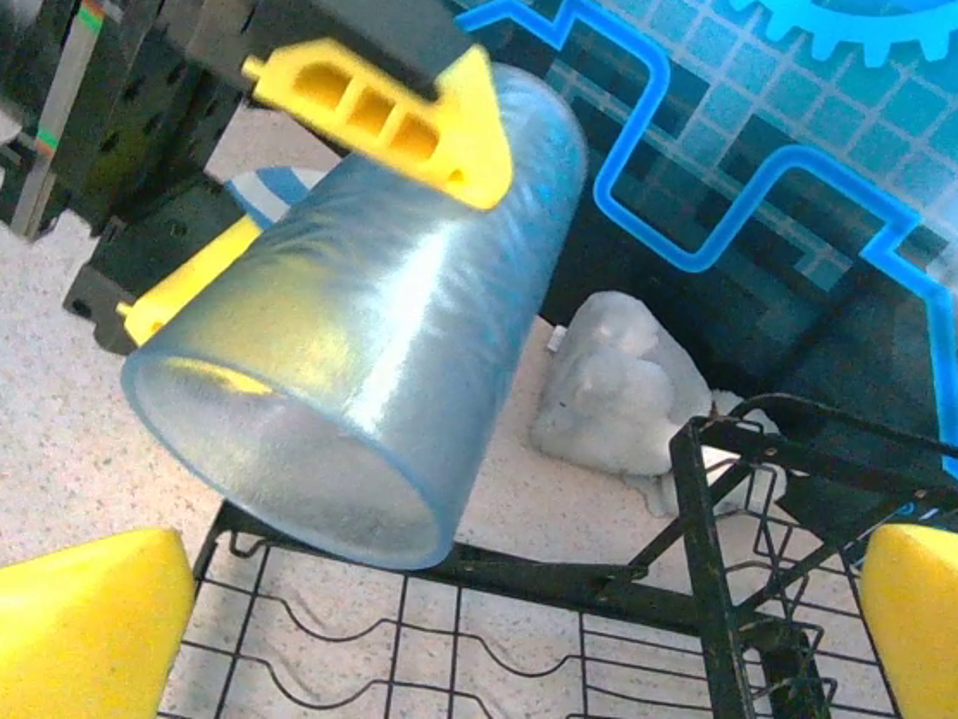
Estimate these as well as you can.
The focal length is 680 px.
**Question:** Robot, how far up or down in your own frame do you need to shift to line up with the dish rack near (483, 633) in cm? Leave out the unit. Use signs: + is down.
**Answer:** +32.8

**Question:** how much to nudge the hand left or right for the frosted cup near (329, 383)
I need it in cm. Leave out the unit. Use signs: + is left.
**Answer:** +3.7

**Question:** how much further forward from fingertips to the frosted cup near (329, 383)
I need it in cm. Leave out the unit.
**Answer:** 4.2

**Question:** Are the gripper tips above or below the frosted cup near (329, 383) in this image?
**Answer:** below

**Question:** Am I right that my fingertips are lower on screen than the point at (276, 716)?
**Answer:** no

